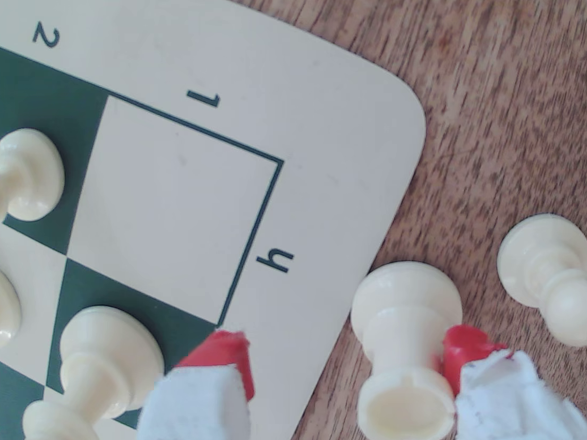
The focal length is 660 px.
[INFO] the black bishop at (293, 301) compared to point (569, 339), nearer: Not visible
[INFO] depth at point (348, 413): 13.8cm
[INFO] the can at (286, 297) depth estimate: Can not visible
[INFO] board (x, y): (178, 217)
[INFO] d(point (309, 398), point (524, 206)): 6.0cm
